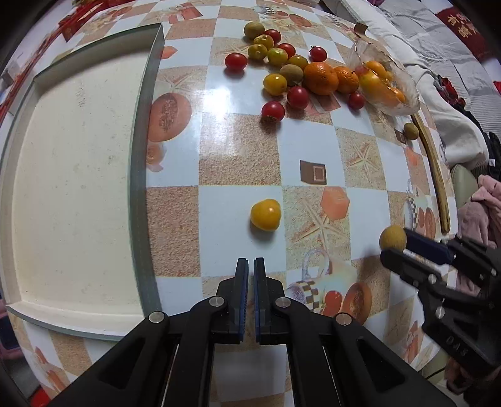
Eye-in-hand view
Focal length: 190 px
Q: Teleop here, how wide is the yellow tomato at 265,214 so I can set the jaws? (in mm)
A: Probably around 21 mm.
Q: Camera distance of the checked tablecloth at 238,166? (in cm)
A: It's 14.7 cm away.
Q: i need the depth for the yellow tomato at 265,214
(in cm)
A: It's roughly 12.9 cm from the lens.
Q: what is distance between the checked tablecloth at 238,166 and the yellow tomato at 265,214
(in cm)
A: That's roughly 4.6 cm.
